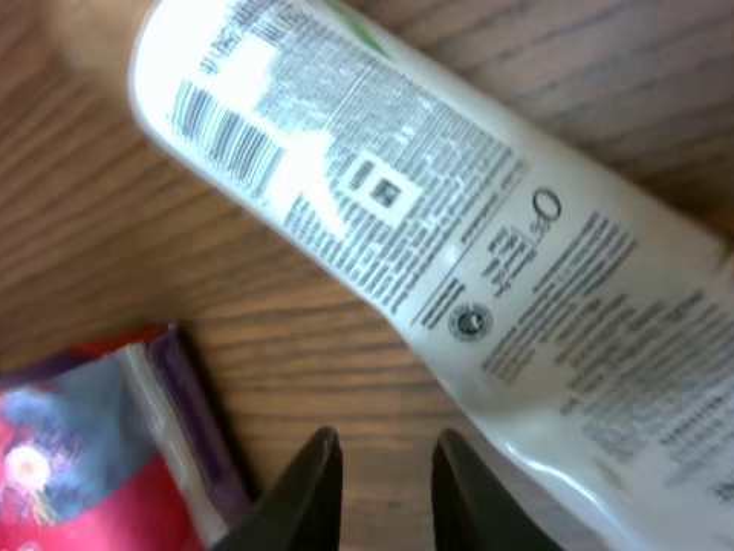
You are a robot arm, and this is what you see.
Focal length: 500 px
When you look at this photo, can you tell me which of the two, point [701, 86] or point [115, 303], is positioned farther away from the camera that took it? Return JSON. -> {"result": "point [115, 303]"}
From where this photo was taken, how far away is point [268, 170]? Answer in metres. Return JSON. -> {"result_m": 0.104}
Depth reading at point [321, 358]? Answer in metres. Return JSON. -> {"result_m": 0.161}
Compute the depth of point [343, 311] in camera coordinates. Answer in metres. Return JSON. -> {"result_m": 0.154}
